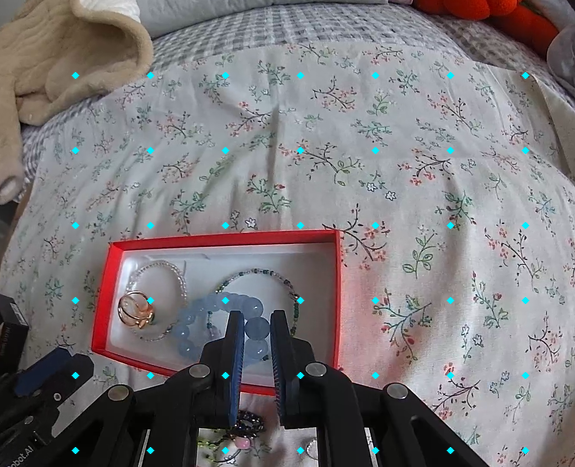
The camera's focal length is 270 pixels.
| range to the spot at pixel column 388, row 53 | 0.28 m |
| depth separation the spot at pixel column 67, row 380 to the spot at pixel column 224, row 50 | 0.23 m |
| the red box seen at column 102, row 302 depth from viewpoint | 0.17 m |
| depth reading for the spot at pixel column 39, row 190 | 0.37 m |
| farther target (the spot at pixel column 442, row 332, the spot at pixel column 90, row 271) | the spot at pixel column 90, row 271 |
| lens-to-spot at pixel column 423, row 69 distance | 0.27 m |
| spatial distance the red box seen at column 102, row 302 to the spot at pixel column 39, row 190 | 0.45 m |
